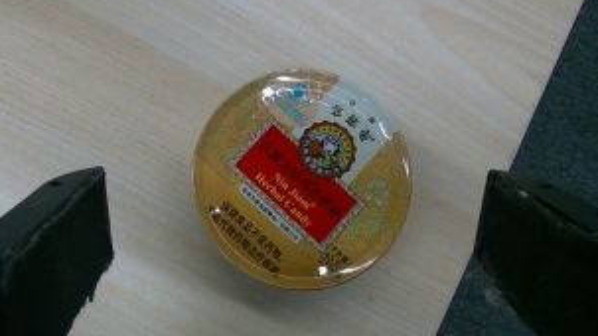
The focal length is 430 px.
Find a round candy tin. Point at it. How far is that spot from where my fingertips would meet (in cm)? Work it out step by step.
Where the fingertips would meet: at (289, 186), depth: about 11.2 cm
Round candy tin: at (300, 176), depth: about 13.4 cm
Ahead = object depth - fingertip depth = 13.4 - 11.2 = 2.2 cm
Right of the fingertips: about 0.5 cm
Down from the fingertips: about -0.2 cm
Distance = sqrt(ahead^2 + right^2 + down^2) = sqrt(2.2^2 + 0.5^2 + (-0.2)^2) = 2.3 cm
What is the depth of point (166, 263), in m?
0.152
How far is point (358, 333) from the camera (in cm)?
15.4
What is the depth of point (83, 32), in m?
0.158
